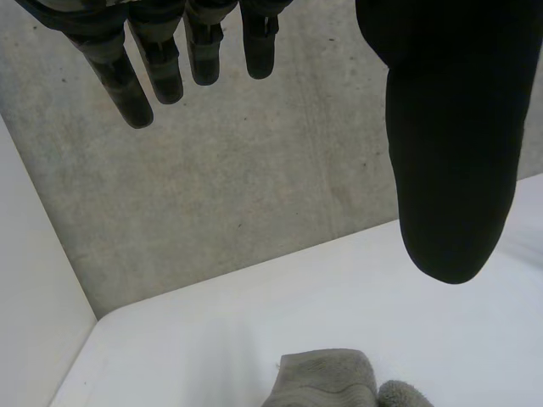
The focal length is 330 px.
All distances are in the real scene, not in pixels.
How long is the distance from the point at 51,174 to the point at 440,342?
737mm

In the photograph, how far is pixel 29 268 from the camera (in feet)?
1.815

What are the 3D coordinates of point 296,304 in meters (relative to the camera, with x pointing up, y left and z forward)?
(-0.177, -0.043, 0.597)

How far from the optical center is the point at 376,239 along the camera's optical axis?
742 millimetres

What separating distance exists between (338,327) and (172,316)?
31.6 cm

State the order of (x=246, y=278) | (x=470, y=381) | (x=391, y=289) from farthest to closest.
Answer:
(x=246, y=278) → (x=391, y=289) → (x=470, y=381)

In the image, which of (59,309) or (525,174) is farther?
(525,174)

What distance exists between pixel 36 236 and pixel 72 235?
8.4 centimetres

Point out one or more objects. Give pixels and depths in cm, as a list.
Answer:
- white side panel (34,281): 55.5 cm

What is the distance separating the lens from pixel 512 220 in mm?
693

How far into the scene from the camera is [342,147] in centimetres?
73.6

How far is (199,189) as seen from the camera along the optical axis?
0.702 metres

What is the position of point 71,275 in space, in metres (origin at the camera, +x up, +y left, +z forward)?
(-0.142, 0.407, 0.670)

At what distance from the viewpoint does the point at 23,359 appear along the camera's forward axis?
47.8 cm

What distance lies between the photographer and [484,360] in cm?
42.5

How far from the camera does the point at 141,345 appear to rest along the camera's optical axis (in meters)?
0.572

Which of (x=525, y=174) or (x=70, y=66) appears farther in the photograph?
(x=525, y=174)

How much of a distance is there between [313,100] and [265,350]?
0.493 metres
